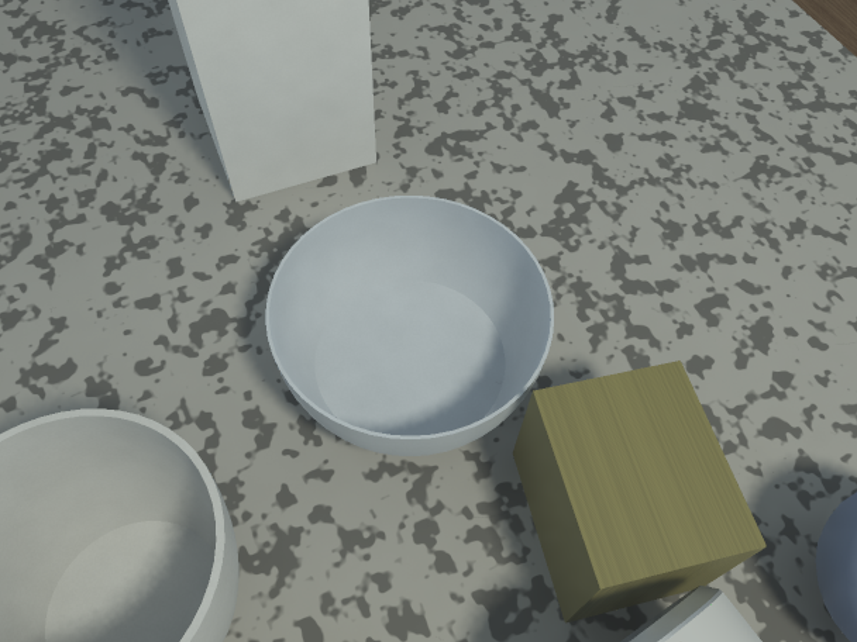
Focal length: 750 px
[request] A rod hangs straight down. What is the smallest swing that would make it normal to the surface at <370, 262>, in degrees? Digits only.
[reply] 65
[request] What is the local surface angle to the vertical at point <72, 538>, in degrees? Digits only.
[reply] 16
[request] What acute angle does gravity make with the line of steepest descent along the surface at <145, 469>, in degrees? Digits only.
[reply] 9
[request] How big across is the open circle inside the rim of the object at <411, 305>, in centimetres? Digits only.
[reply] 10.8
